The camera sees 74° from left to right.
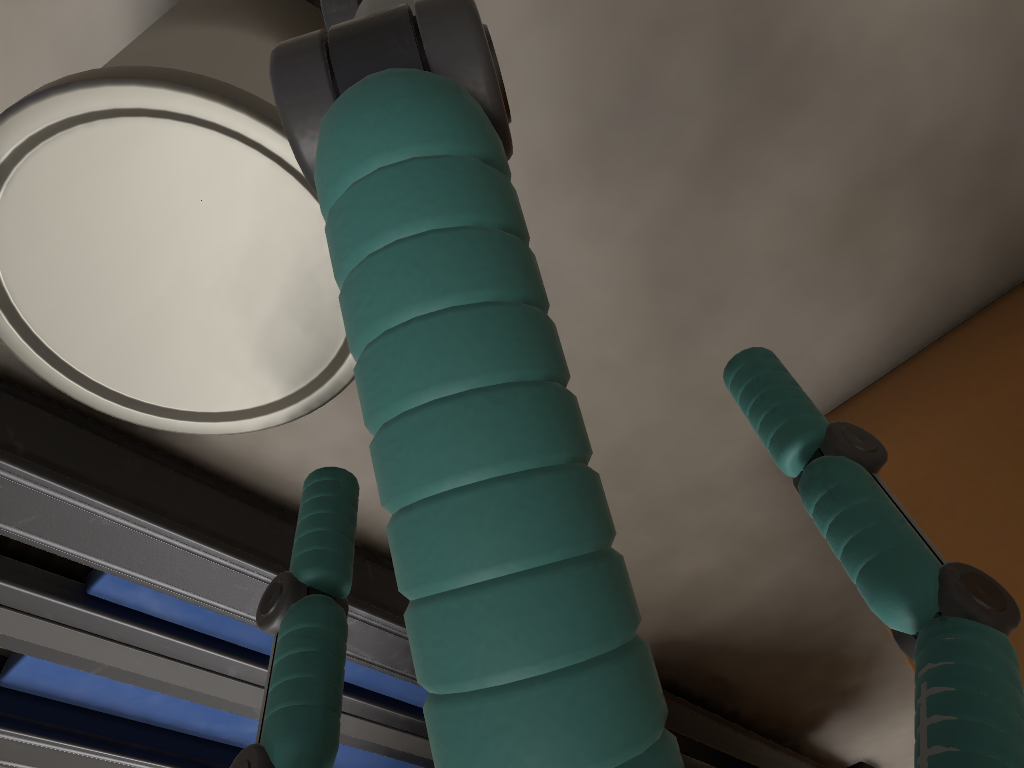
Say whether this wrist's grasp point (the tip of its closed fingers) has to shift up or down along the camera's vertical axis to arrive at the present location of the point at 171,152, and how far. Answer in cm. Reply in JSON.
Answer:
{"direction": "up", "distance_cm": 2.9}

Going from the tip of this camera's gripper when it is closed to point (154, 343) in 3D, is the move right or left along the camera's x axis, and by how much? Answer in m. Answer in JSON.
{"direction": "left", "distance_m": 0.079}

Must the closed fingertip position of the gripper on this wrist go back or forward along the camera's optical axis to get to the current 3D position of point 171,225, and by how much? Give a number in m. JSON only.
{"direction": "back", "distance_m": 0.038}

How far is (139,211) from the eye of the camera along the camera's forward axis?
0.135 meters

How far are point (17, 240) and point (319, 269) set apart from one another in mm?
58

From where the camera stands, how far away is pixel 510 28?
0.231m

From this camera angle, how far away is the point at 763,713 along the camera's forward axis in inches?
23.11

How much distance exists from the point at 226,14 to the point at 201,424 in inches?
4.21

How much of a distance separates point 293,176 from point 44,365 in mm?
73

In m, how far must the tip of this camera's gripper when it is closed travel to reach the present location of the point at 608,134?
0.120

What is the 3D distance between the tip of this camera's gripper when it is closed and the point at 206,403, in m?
0.076

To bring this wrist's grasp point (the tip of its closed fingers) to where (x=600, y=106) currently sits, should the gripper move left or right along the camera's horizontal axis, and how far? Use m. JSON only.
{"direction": "right", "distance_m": 0.034}

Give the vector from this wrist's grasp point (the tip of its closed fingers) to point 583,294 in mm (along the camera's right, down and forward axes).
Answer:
(33, -24, 125)

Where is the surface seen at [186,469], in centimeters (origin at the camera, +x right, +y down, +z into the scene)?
(-15.6, 4.1, 32.7)

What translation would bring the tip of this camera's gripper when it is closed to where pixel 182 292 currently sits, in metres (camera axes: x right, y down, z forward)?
(-0.069, -0.005, -0.029)

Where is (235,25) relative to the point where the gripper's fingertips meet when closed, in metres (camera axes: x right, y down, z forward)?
(-0.068, -0.075, -0.004)

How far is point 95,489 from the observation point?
286 mm

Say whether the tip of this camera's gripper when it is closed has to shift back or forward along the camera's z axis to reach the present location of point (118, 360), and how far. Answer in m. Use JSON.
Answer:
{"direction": "back", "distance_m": 0.021}

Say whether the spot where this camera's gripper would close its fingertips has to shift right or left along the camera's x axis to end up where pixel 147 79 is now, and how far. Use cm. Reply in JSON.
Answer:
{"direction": "left", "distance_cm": 6.2}

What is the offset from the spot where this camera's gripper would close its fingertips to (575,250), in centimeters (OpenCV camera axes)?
(2.8, -4.1, 11.1)
